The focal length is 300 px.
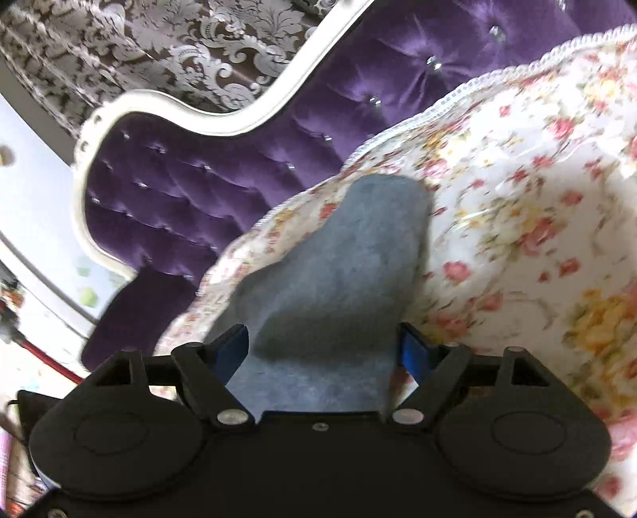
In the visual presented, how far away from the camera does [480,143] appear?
0.576 feet

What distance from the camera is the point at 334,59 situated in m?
0.30

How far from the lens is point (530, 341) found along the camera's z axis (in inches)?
3.43

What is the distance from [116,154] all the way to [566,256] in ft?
2.48

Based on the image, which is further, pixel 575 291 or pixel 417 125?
pixel 417 125

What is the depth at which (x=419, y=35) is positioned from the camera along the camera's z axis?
227mm

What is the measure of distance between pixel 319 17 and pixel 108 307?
0.72m

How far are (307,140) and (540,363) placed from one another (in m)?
0.40

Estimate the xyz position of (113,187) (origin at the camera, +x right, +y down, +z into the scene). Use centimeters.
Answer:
(-49.0, -17.6, 55.6)

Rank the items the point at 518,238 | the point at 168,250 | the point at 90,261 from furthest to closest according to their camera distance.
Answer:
the point at 90,261 → the point at 168,250 → the point at 518,238

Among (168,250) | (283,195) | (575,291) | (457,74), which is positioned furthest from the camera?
(168,250)

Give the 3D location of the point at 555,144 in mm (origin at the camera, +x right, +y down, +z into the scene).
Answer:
(133, -67, 119)

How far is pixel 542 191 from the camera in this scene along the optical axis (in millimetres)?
117

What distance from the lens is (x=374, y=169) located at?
0.28 metres

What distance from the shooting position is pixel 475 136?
18.2 cm

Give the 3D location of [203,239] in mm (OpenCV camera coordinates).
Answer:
(-259, -49, 612)

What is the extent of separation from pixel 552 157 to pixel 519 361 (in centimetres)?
11.8

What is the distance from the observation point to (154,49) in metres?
0.36

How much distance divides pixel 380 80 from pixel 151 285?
0.63m

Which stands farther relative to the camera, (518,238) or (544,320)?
(518,238)

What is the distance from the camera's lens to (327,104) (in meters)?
0.35

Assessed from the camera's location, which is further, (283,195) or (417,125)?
(283,195)

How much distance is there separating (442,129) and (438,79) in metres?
0.09
